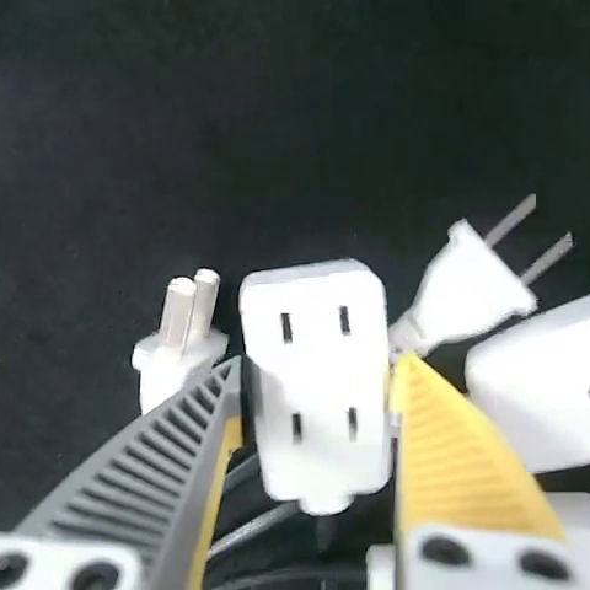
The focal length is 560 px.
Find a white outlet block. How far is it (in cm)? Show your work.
Pixel: (315, 326)
Edges: (254, 397), (387, 381)
Size in the image = √((387 - 254)² + (397 - 381)²) = 134 px
Physical size ≈ 2.7 cm
Depth = focal length · physical size / size in the image = 560 · 2.7 / 134 = 11.3 cm
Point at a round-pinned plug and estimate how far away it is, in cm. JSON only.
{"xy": [177, 332], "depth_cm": 12.2}
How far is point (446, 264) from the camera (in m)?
0.130
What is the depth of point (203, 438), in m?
0.102
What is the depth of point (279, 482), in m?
0.118
